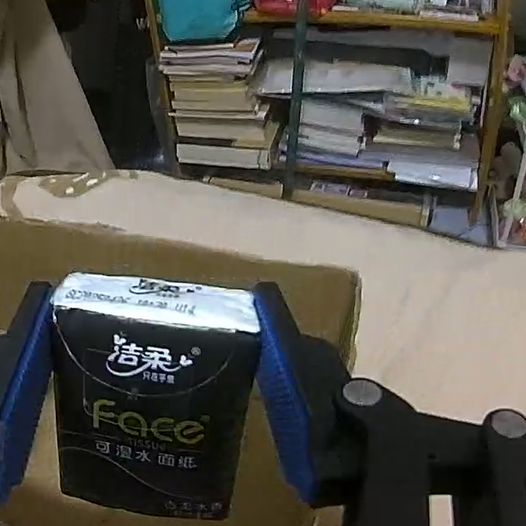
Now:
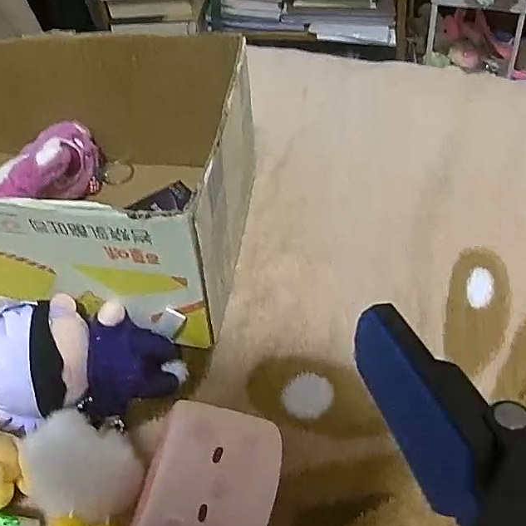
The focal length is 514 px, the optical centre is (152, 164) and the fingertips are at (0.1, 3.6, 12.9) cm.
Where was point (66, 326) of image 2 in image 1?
out of view
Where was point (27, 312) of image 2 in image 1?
out of view
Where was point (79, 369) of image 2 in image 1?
out of view
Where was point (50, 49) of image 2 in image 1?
[104, 241]
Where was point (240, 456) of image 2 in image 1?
out of view
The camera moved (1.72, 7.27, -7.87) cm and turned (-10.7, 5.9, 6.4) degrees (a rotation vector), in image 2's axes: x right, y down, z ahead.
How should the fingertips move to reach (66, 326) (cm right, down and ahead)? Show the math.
In image 1: out of view, so can't triangulate
Depth by eye ≈ 24.4 cm
Right of the camera ≈ -4.3 cm
Down from the camera ≈ 8.0 cm
Offset = (right, down, depth) − fingertips = (-4.3, 8.0, 24.4) − (0.1, 3.6, 12.9) = (-4.4, 4.4, 11.5) cm
Between the fingers? no
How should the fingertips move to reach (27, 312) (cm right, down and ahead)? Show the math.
In image 1: out of view, so can't triangulate
Depth by eye ≈ 24.3 cm
Right of the camera ≈ -6.2 cm
Down from the camera ≈ 7.4 cm
Offset = (right, down, depth) − fingertips = (-6.2, 7.4, 24.3) − (0.1, 3.6, 12.9) = (-6.3, 3.8, 11.4) cm
Between the fingers? no
